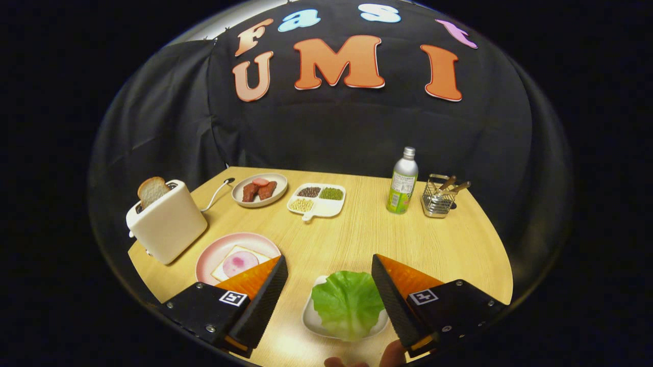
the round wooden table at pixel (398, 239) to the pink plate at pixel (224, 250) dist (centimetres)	40.8
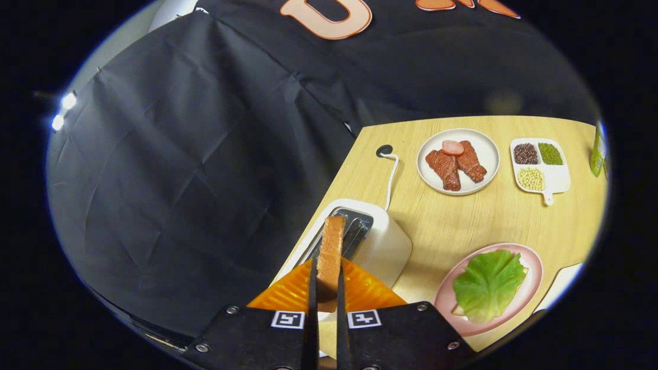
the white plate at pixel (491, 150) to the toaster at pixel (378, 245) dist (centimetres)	37.5
